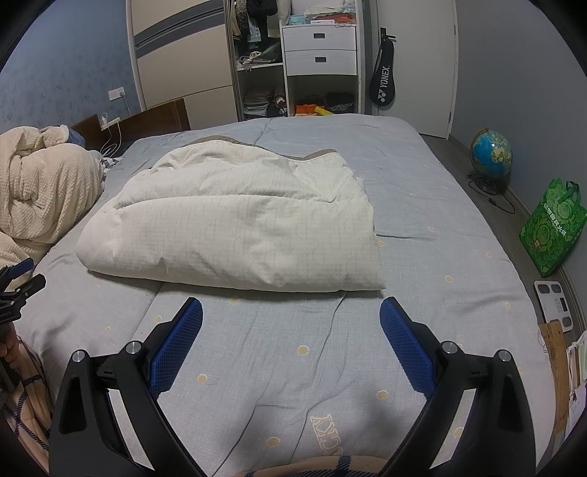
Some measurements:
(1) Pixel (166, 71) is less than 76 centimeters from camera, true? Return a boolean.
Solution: false
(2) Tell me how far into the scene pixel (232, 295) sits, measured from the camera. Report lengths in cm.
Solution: about 29.6 centimeters
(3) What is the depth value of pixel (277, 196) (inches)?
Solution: about 12.6 inches
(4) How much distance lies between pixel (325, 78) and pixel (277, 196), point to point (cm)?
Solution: about 188.8 centimeters
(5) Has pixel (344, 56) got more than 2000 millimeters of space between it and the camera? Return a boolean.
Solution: false
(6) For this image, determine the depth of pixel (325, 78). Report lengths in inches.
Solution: about 63.5 inches
